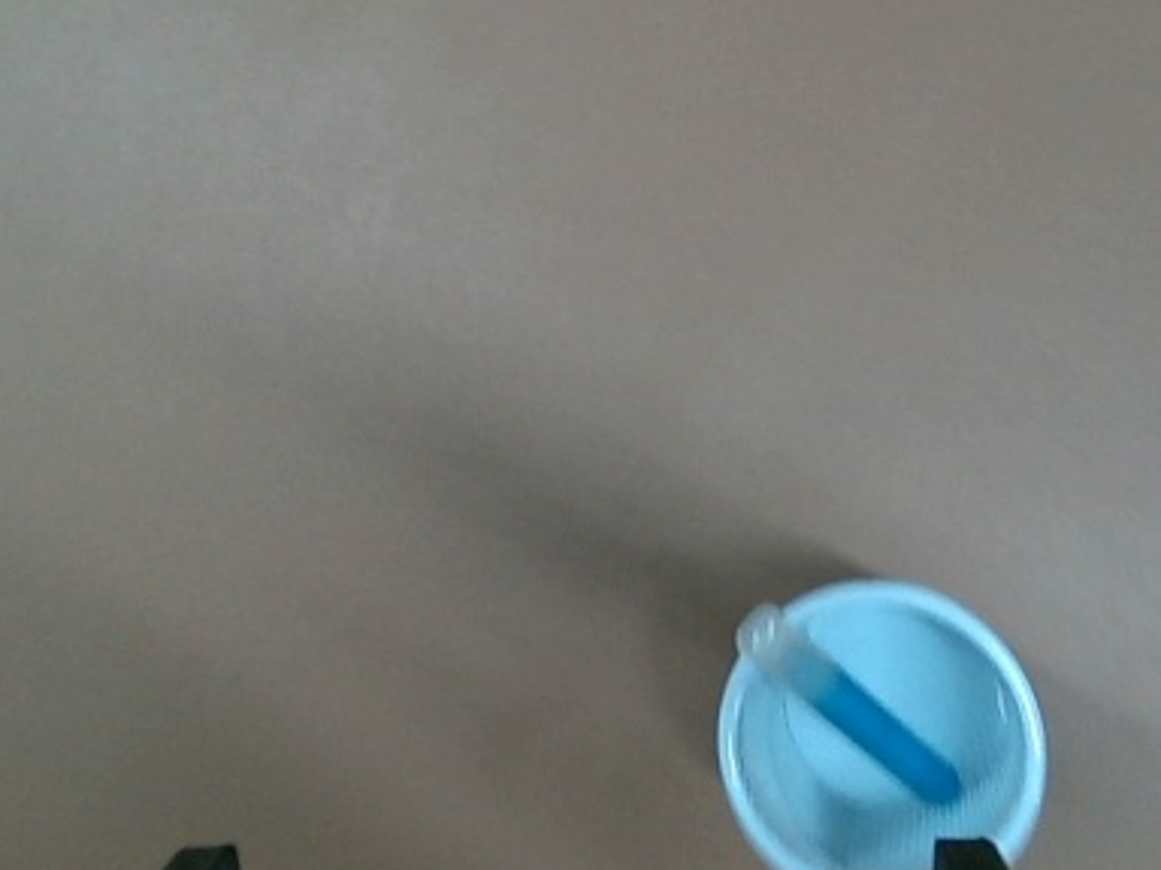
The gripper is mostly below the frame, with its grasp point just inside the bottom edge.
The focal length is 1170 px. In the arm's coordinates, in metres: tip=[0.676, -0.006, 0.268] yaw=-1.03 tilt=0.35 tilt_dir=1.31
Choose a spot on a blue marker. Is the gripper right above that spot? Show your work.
Blue marker: at (872, 726)
Where the gripper would land: (818, 693)
Offset right in the image ≈ 0.024 m
Offset up in the image ≈ -0.005 m
Image right, in the arm's axes = (cos(yaw), sin(yaw)) = (cos(-1.03), sin(-1.03)) = (0.515, -0.857)
Image up, in the arm's axes = (-sin(yaw), cos(yaw)) = (0.857, 0.515)
Move = offset right × image right + offset up × image up = 0.024 × (0.515, -0.857) + (-0.005) × (0.857, 0.515) = (0.008, -0.023) m
New position = tip + move = (0.676, -0.006) + (0.008, -0.023) = (0.684, -0.029) m
Length of the move = √(0.008² + (-0.023)²) = 0.024 m
Lined up (within 0.02 m)? 0.024 ≥ 0.02, so no
